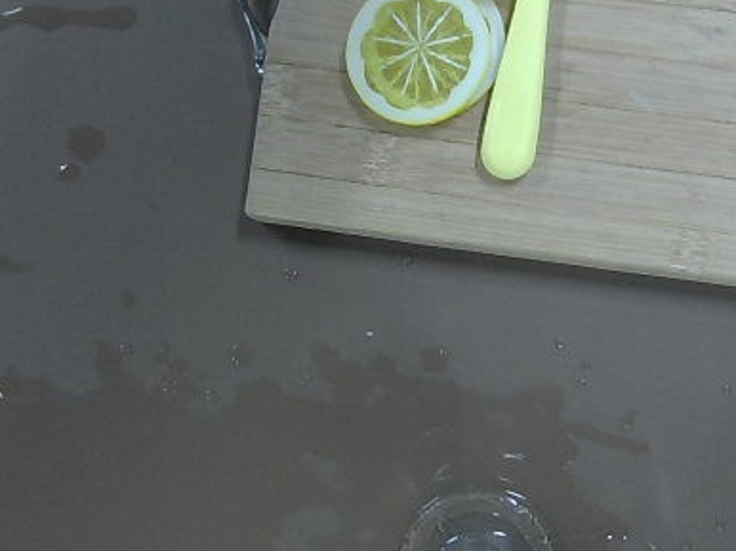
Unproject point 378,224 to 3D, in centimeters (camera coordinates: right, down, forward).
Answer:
(0.5, -2.1, 37.0)

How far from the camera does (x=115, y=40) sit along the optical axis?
0.408 m

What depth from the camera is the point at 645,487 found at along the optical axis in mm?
366

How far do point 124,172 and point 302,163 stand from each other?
0.084 meters

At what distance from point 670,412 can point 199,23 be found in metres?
0.266

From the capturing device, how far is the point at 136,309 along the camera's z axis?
399 mm

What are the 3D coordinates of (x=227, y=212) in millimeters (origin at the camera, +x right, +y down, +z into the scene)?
(-61, -27, 396)

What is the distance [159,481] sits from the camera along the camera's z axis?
15.46 inches

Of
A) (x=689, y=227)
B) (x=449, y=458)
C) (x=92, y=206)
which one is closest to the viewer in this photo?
(x=689, y=227)

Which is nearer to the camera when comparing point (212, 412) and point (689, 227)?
point (689, 227)

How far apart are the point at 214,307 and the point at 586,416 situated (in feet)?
0.555

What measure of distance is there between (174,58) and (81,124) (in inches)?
2.01

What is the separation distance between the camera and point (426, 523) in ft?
1.235

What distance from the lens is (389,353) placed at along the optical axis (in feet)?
1.258

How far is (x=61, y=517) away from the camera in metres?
0.397

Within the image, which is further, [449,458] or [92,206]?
[92,206]

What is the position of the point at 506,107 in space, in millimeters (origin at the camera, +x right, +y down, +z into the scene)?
(56, -68, 359)

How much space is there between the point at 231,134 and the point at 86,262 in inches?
3.37

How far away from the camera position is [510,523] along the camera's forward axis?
37.2 centimetres

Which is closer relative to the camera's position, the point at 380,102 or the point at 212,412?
the point at 380,102

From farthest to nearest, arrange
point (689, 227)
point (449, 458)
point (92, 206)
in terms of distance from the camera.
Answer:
1. point (92, 206)
2. point (449, 458)
3. point (689, 227)

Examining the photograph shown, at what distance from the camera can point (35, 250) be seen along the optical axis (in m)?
0.406

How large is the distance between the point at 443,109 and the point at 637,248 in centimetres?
9.8
